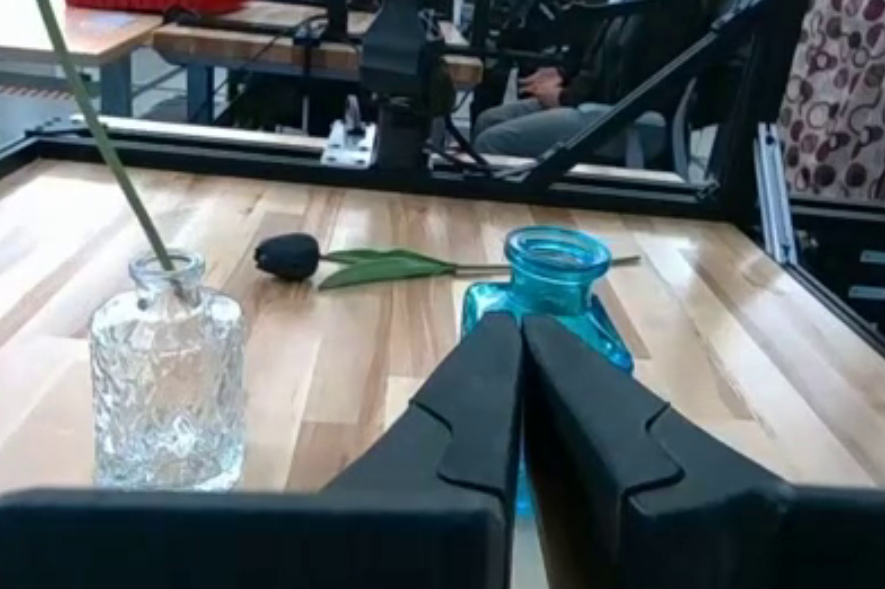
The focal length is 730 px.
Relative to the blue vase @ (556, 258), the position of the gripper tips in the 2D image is lower.
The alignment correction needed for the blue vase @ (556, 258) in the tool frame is 3.0 centimetres right and 6.2 centimetres down.
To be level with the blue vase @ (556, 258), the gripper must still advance 18.4 centimetres.
